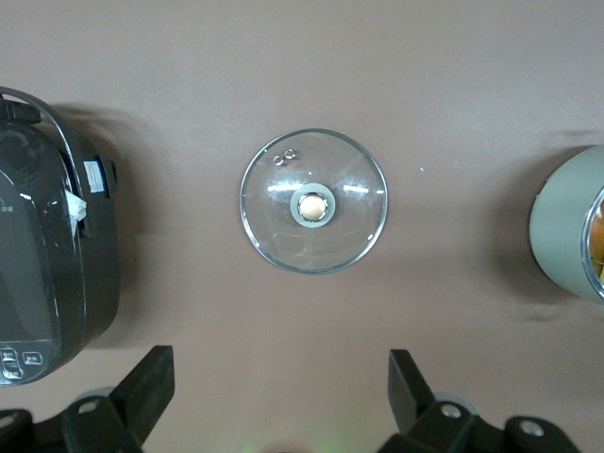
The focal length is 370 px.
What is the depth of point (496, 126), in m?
0.581
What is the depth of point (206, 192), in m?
0.604
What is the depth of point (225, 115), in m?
0.581
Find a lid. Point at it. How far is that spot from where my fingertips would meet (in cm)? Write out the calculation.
Where the fingertips would meet: pixel (282, 368), depth ≈ 16.4 cm
Lid: pixel (313, 202), depth ≈ 55.1 cm
Ahead = object depth - fingertip depth = 55.1 - 16.4 = 38.7 cm
Right of the fingertips ≈ 2.4 cm
Down from the fingertips ≈ -10.5 cm
Straight-line distance = √(ahead² + right² + down²) = √(38.7² + 2.4² + (-10.5)²) = 40.2 cm
